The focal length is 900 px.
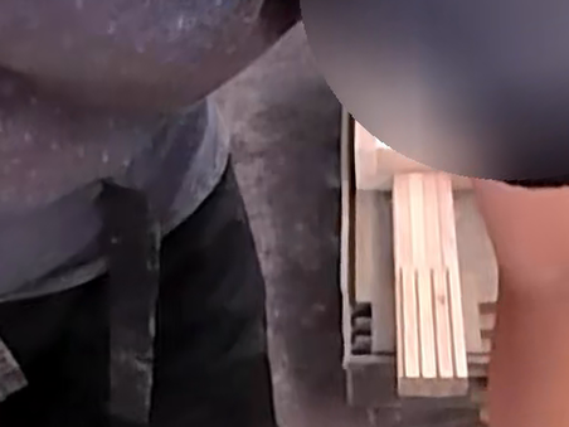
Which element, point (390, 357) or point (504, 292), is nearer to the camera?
point (504, 292)

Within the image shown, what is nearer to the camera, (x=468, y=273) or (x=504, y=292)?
(x=504, y=292)

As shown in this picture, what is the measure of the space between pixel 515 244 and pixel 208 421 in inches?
18.83

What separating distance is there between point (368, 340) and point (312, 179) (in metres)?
0.395

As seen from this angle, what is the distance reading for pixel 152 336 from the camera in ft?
1.997

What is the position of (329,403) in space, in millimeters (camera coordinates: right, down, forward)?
(68, 288, 1369)

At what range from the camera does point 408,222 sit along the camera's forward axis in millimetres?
1314

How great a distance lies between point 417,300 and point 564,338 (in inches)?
38.00

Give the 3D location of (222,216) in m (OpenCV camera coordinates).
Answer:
(-0.043, 0.002, 0.629)

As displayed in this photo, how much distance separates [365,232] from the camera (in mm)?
1375

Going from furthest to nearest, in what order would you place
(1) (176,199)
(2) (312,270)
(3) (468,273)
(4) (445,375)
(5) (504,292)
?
1. (2) (312,270)
2. (3) (468,273)
3. (4) (445,375)
4. (1) (176,199)
5. (5) (504,292)

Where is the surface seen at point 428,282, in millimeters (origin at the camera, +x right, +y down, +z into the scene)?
(199, 95, 1240)

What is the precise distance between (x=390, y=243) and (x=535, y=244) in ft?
3.453

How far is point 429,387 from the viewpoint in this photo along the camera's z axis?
116.9 centimetres

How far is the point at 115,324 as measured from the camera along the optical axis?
604 mm

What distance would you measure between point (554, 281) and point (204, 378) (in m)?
0.437

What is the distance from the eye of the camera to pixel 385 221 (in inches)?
54.00

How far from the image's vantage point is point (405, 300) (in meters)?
1.243

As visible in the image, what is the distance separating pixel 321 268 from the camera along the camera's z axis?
1.516 meters

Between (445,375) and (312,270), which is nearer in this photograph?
(445,375)

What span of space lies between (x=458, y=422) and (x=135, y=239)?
89.9cm

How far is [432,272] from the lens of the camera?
4.097 feet

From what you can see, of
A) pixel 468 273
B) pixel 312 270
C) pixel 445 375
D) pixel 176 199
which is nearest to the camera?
pixel 176 199
